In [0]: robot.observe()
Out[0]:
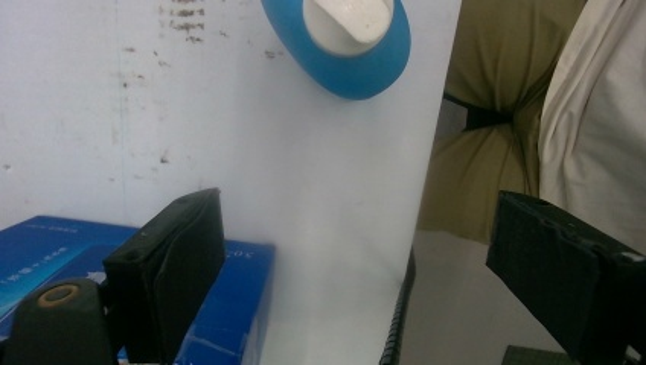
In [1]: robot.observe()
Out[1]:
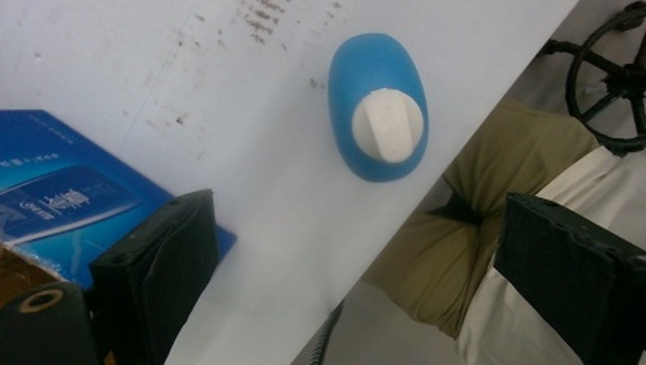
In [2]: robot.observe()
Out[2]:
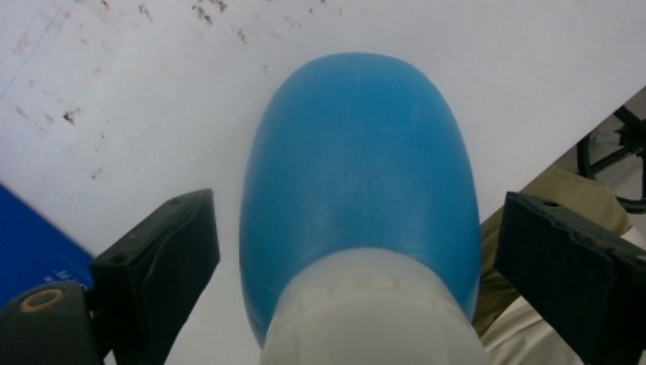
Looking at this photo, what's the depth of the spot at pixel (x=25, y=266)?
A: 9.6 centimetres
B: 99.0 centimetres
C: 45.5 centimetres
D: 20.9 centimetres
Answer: D
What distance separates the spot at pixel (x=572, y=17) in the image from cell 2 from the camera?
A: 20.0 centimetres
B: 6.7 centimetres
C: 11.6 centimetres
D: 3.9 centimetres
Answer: A
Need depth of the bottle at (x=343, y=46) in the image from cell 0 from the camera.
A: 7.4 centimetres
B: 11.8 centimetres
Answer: B
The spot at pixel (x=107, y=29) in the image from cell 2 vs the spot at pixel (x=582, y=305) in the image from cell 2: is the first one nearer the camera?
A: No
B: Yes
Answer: A
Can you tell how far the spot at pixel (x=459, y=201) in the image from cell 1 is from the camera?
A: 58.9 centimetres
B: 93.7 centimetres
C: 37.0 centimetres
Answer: A
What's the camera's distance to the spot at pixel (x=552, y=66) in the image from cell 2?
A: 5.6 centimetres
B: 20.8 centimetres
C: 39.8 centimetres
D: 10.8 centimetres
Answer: B
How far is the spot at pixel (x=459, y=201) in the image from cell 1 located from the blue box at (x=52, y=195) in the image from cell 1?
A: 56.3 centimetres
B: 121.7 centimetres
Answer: A
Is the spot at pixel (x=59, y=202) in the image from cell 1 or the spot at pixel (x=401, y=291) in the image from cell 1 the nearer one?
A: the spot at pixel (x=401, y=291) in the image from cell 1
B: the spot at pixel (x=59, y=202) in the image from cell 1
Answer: B
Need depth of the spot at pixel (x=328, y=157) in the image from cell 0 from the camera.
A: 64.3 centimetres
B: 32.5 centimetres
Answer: B
